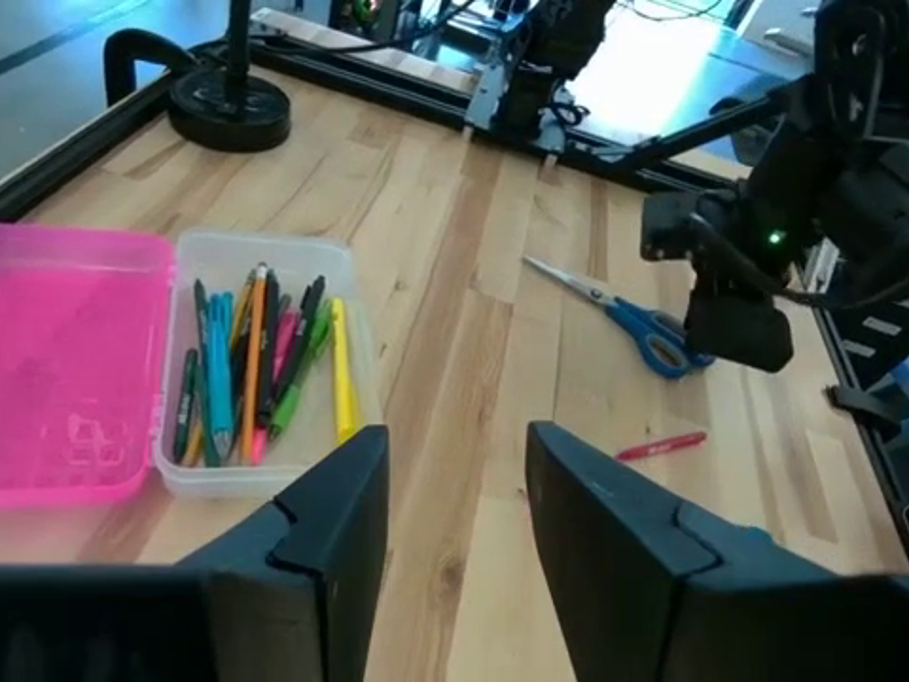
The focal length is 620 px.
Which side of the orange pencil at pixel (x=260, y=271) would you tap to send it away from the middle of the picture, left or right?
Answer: right
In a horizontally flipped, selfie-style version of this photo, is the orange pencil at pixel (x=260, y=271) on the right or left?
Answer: right
